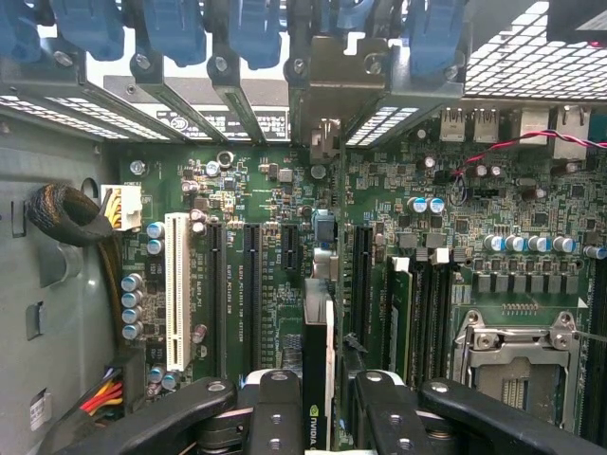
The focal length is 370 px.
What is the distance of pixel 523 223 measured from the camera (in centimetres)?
21.3

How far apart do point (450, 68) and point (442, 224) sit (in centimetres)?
12.8

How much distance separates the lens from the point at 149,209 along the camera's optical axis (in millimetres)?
208

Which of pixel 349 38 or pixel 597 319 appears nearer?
pixel 349 38

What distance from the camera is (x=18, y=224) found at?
142 mm

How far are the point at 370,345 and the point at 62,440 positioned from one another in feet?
0.508

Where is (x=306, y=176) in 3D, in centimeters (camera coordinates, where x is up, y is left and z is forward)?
(3.1, -0.2, 20.9)

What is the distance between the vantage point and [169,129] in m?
0.170

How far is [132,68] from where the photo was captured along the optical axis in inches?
3.83

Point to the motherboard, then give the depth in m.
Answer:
[285,256], 0.209 m

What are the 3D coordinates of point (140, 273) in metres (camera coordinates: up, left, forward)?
(-0.024, 0.092, 0.211)

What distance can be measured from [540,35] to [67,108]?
150 millimetres

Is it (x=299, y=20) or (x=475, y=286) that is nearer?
(x=299, y=20)

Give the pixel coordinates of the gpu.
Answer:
(318, 378)

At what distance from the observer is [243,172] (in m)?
0.208

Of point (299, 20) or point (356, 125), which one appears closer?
point (299, 20)

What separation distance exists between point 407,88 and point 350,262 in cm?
12.6

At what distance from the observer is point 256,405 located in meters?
0.093

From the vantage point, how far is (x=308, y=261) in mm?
213
